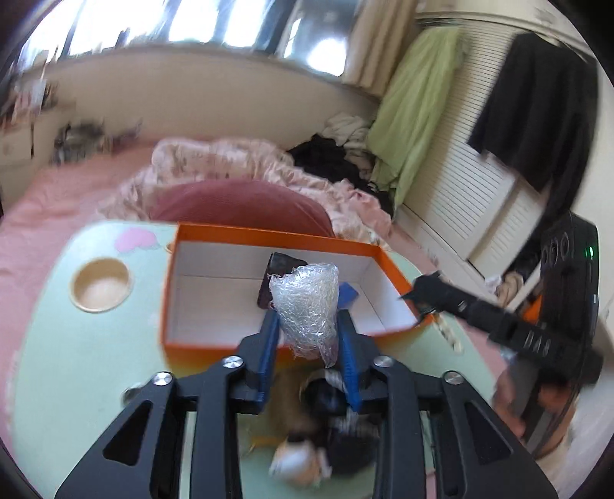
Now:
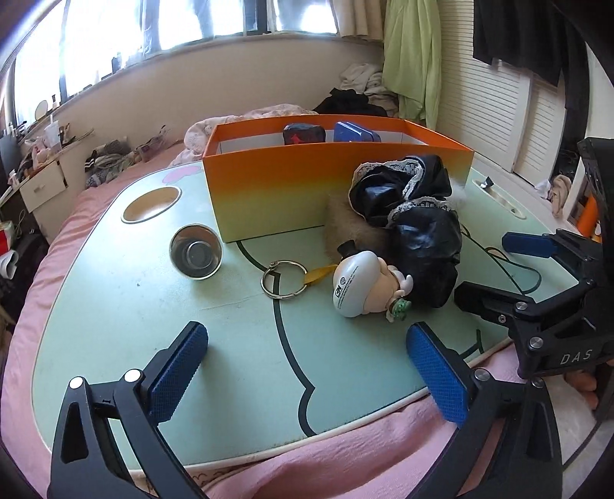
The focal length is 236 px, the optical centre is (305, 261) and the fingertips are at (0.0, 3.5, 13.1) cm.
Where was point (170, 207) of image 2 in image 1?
[120, 307]
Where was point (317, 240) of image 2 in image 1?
[266, 407]
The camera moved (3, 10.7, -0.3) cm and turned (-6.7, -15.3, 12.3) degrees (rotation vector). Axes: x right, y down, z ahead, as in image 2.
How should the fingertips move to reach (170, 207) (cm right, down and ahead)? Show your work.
In image 1: (120, 307)
Lens distortion: too large to triangulate
Depth by eye: about 21.6 cm
Right of the camera: about -14.2 cm
Down from the camera: about -5.8 cm
From the fingertips = (right, down, depth) - fingertips = (-14.2, -5.8, 21.6) - (0.0, 3.5, 13.1) = (-14.2, -9.3, 8.5) cm
Would closing now pinch that exact spot? no
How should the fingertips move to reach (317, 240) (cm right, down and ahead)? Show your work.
In image 1: (266, 407)
Lens distortion: too large to triangulate
Depth by eye: about 17.7 cm
Right of the camera = (x - centre x) * depth / focal length = (317 - 305) * 17.7 / 236 = 0.9 cm
Down from the camera = (y - centre y) * depth / focal length = (240 - 261) * 17.7 / 236 = -1.6 cm
From the fingertips = (right, down, depth) - fingertips = (0.9, -1.6, 17.7) - (0.0, 3.5, 13.1) = (0.9, -5.1, 4.6) cm
Would closing now pinch that exact spot? no
